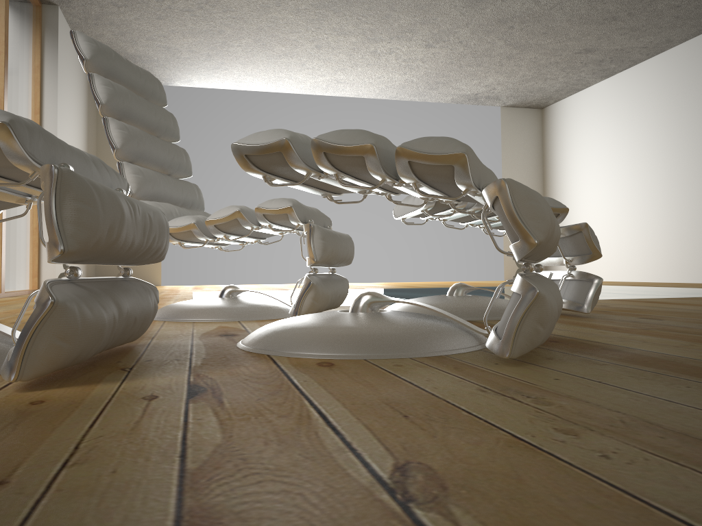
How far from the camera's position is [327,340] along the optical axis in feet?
3.64

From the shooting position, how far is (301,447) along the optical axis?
531 millimetres

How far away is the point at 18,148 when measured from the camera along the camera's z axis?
0.83 m

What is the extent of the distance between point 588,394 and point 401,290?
13.4 ft

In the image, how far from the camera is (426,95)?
797cm

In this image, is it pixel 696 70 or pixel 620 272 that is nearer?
pixel 696 70

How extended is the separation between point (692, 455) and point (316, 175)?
2.85 ft

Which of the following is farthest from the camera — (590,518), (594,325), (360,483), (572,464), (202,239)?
(202,239)

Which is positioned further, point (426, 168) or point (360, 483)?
point (426, 168)

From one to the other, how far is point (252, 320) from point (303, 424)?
1351 mm

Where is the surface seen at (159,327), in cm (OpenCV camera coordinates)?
(-54, 23, 172)

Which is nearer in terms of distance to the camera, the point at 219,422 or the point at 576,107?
the point at 219,422

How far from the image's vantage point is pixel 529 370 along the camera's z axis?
36.5 inches

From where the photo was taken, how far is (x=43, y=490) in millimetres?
432

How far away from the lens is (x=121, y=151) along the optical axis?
78.8 inches

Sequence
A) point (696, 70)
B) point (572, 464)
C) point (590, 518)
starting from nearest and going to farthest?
point (590, 518), point (572, 464), point (696, 70)

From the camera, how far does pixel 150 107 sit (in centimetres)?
227

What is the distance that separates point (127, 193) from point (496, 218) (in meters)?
1.19

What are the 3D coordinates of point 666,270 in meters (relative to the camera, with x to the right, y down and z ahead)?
(3.33, 0.27, 6.42)

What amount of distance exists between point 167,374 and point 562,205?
1399mm

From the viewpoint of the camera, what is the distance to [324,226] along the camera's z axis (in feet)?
7.42

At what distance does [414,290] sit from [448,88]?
3.90 m

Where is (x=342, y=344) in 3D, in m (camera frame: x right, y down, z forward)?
(-0.02, 0.18, 1.09)
